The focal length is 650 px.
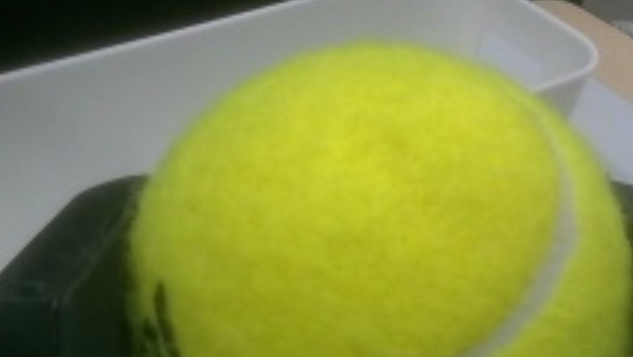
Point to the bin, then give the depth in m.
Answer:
(126,114), 0.255 m

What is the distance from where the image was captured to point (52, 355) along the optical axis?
0.206 ft

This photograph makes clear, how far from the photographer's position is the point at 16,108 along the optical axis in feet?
0.76

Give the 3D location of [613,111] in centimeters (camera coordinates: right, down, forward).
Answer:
(17.3, -3.9, 37.7)

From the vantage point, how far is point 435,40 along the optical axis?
1.055 ft

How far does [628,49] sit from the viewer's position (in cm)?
47.2

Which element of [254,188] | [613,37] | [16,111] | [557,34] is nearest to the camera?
[254,188]

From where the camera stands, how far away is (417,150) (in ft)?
0.23

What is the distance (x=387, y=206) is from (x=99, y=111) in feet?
0.67

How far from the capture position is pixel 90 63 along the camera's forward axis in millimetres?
237

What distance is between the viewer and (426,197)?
0.07 m

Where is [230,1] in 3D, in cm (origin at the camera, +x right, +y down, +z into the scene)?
(-18.2, -37.3, 135.7)

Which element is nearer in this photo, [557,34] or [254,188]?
[254,188]

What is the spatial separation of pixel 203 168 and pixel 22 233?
21.6 centimetres

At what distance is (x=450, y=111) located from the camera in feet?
0.24

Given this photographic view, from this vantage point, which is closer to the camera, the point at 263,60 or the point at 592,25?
the point at 263,60

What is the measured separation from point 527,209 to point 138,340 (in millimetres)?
48

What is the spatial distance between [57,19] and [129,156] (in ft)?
3.47

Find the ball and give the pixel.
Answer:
(378, 275)
